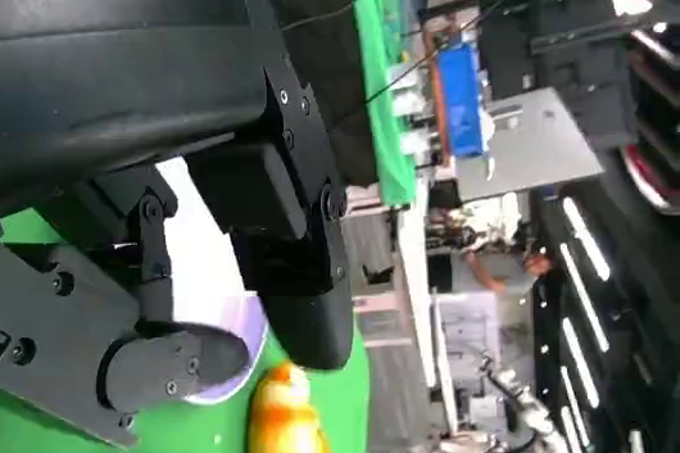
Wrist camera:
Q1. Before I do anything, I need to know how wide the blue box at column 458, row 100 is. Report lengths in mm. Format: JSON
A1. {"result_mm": 82}

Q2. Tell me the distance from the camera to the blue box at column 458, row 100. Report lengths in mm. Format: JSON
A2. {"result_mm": 1132}

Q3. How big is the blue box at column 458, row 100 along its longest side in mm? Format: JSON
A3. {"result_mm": 252}

